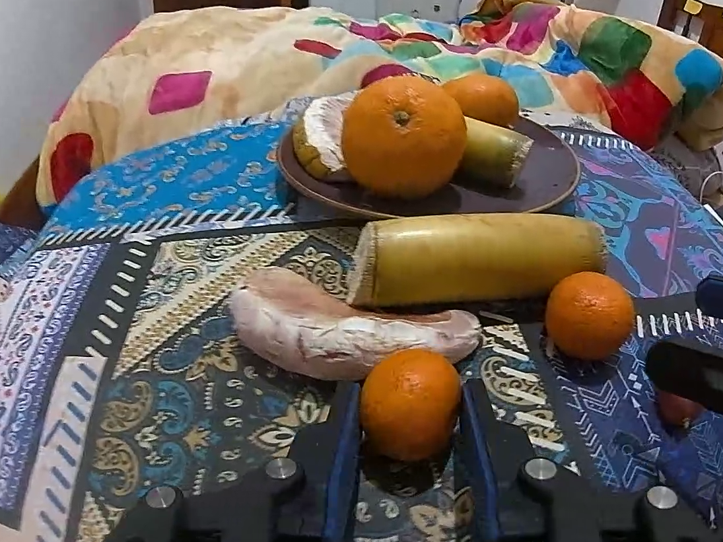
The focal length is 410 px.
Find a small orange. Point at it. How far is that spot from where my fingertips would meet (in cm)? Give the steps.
Where the fingertips would meet: at (412, 395), depth ≈ 13.1 cm
Small orange: at (409, 404), depth ≈ 10.4 cm
Ahead = object depth - fingertip depth = 10.4 - 13.1 = -2.7 cm
Right of the fingertips ≈ -0.1 cm
Down from the fingertips ≈ -0.5 cm
Distance = √(ahead² + right² + down²) = √((-2.7)² + (-0.1)² + (-0.5)²) = 2.7 cm
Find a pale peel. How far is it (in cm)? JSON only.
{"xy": [344, 336], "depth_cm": 13.0}
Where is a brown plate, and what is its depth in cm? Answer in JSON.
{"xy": [550, 180], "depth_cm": 23.9}
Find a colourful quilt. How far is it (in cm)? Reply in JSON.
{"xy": [344, 55], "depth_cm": 47.7}
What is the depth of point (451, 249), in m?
0.153
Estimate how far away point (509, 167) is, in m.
0.218
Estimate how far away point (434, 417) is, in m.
0.105
